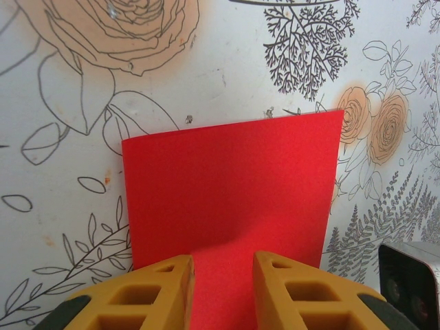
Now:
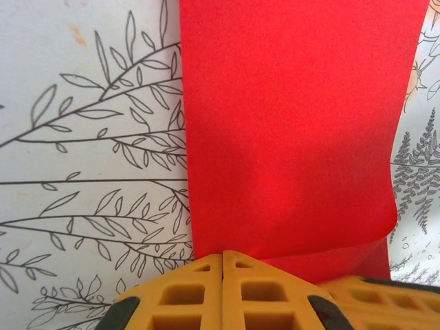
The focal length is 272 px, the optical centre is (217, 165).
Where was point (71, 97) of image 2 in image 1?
[41, 282]
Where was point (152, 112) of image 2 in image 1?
[110, 274]
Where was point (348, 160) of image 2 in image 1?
hidden
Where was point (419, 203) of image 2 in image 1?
[355, 274]
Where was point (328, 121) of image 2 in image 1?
[264, 240]
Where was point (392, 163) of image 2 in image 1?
[325, 252]
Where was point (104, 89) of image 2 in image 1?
[69, 269]
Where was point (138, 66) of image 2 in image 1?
[98, 246]
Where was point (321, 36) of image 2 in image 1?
[251, 186]
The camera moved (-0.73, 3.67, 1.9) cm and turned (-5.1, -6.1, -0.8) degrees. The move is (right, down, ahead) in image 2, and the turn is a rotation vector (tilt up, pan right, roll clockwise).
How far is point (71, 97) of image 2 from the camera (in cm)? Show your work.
In image 1: (41, 282)
Lens distortion: small
Corrected for the turn = (41, 282) rotated by (5.1, 6.1, 0.8) degrees = (83, 246)
Disparity in y = 246 − 97 = 149 px
Pixels from centre = 246 − 165 = 81 px
Depth = (focal length × move down − pixels from centre × move ahead) / disparity = (272 × 3.67 − 81 × 1.9) / 149 = (998.24 − 153.9) / 149 = 844.34 / 149 = 5.7 cm
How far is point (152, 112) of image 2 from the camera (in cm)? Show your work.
In image 1: (110, 274)
Lens distortion: small
Corrected for the turn = (110, 274) rotated by (5.1, 6.1, 0.8) degrees = (144, 242)
Disparity in y = 242 − 112 = 130 px
Pixels from centre = 242 − 165 = 77 px
Depth = (focal length × move down − pixels from centre × move ahead) / disparity = (272 × 3.67 − 77 × 1.9) / 130 = (998.24 − 146.3) / 130 = 851.94 / 130 = 6.6 cm
